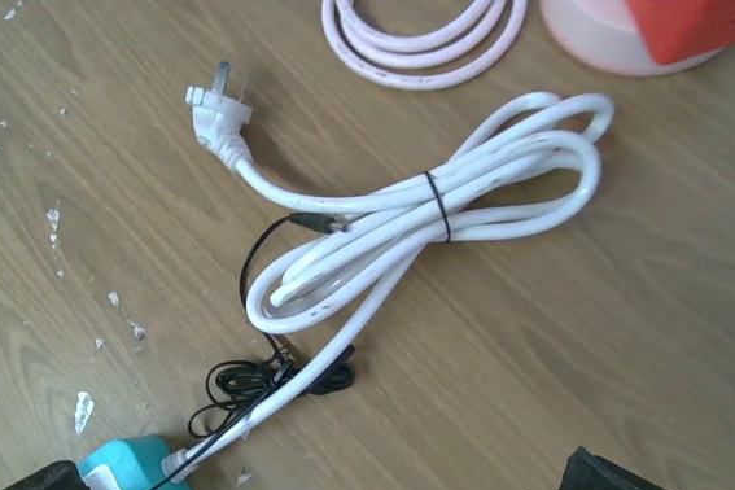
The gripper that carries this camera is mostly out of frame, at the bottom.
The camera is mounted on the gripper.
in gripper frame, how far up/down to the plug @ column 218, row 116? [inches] The gripper should go 1.9 in up.
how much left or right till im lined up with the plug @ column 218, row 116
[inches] Best guess: 2.2 in left.
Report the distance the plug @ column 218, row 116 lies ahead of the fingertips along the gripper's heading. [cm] 20.5 cm in the pointing direction.
